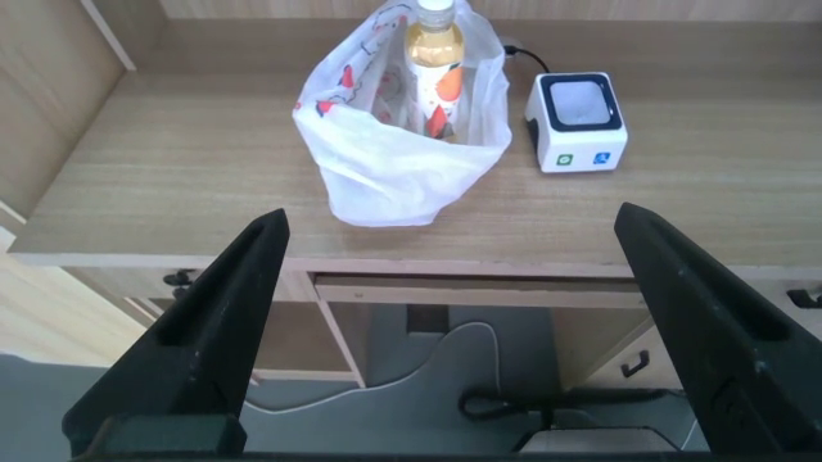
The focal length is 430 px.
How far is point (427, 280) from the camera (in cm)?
53.0
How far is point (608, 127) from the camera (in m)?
0.493
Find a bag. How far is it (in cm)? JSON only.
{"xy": [398, 173], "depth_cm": 43.3}
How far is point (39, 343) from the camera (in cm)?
91.9
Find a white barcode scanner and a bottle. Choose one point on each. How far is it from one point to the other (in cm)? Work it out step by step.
White barcode scanner: at (574, 121), depth ≈ 49.9 cm
Bottle: at (434, 46), depth ≈ 44.2 cm
Offset in the image plane ≈ 17.8 cm
Depth offset = 49.9 − 44.2 = 5.7 cm
Straight-line distance = √(offset in the image plane² + depth offset²) = √(17.8² + 5.7²) = 18.7 cm
